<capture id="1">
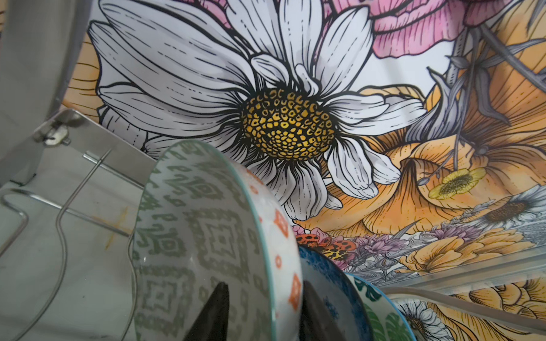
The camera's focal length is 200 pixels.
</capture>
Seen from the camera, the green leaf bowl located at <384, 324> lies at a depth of 7.0 in.
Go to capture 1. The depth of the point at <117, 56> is 6.5 in.
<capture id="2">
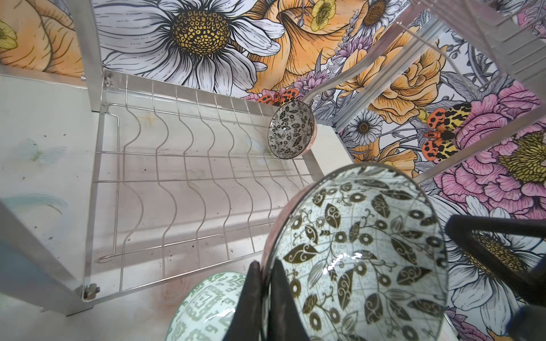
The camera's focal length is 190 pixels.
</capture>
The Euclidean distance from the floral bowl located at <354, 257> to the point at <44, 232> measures 12.5 in.
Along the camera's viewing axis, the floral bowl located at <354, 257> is 5.6 in out.
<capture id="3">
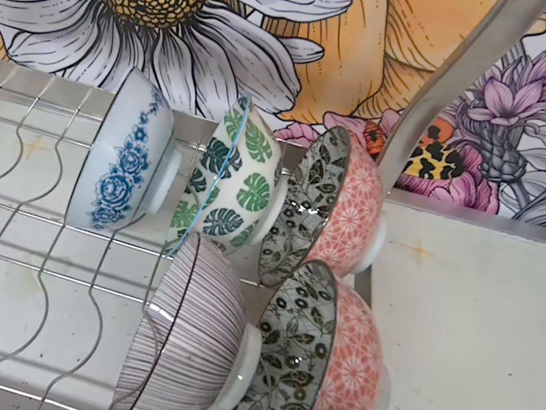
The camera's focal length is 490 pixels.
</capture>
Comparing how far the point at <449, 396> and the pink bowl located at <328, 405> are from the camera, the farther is the point at <449, 396>.
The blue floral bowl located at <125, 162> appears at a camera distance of 12.1 in.
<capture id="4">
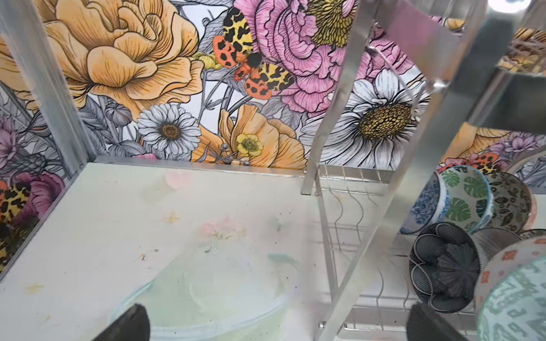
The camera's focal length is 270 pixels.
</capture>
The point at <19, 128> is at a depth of 17.9 in.
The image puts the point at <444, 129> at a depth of 5.9 in.
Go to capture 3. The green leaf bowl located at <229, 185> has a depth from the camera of 12.1 in.
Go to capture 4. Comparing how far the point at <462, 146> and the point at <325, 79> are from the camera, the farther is the point at <462, 146>.
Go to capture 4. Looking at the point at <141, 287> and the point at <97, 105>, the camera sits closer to the point at <141, 287>.
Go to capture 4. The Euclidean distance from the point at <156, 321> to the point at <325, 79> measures 17.8 in.
